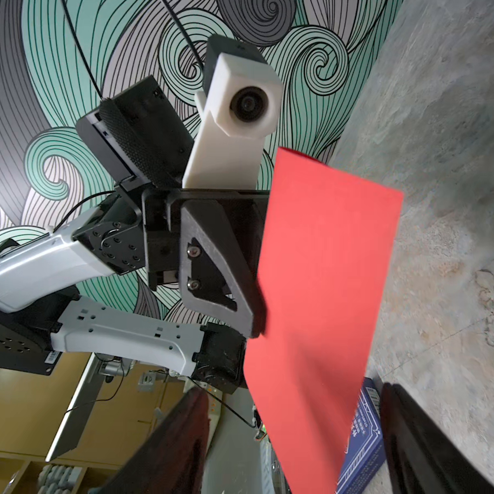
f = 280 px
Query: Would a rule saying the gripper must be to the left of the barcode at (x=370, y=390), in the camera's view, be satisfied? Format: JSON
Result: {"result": "yes"}
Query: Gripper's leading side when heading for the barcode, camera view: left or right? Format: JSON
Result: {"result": "right"}
